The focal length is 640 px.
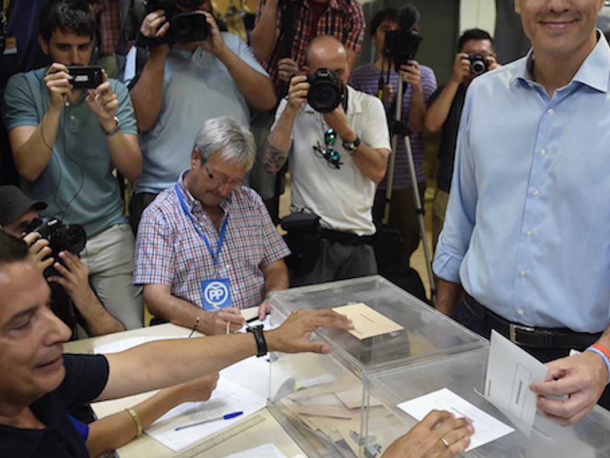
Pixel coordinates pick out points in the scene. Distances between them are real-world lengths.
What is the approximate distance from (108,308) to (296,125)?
3.48 feet

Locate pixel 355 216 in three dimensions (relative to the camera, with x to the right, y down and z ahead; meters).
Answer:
(0.22, -0.06, 2.74)

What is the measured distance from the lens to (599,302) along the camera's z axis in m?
1.31

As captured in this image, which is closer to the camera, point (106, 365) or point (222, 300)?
point (106, 365)

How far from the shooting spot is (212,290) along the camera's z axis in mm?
2242

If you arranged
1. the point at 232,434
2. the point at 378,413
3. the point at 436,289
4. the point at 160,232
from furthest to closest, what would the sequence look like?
the point at 436,289 > the point at 160,232 > the point at 232,434 > the point at 378,413

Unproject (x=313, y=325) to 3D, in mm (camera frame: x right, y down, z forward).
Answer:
(20, 223, 1484)

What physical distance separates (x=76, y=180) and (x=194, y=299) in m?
0.69

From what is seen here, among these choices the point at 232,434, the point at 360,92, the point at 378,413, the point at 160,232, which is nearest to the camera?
the point at 378,413

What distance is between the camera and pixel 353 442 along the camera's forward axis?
1.31 m

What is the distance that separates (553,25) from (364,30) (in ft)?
6.11

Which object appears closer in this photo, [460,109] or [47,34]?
[47,34]

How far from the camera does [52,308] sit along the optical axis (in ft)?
6.90

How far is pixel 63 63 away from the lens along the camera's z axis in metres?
2.42

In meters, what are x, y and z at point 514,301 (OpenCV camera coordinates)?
(0.47, 0.16, 1.40)

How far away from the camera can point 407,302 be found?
5.44 feet

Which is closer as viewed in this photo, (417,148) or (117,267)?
(117,267)

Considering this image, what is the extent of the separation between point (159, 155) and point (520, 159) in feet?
5.41

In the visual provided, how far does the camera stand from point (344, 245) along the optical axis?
2.71m

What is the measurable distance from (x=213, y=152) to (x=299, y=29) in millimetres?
1026

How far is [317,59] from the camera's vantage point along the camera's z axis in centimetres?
271

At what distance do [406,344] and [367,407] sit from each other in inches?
8.5

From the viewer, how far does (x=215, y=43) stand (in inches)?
101
